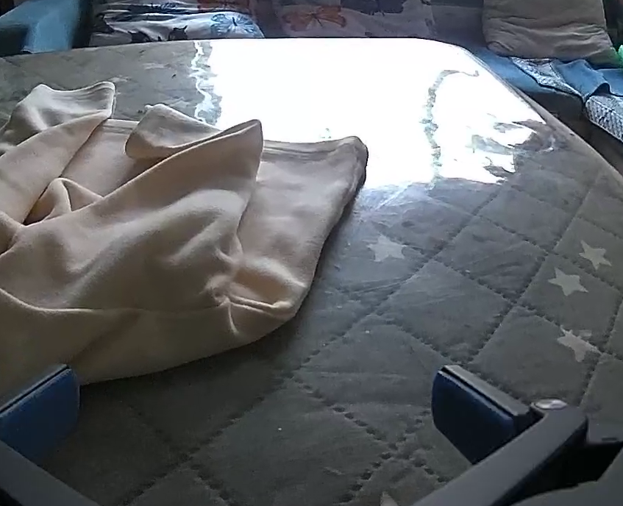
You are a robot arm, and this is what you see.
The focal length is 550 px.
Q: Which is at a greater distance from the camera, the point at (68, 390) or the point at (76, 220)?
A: point at (76, 220)
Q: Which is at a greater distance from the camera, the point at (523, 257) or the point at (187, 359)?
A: point at (523, 257)
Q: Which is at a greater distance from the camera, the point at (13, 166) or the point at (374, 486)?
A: point at (13, 166)
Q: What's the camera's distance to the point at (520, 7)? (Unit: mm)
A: 1961
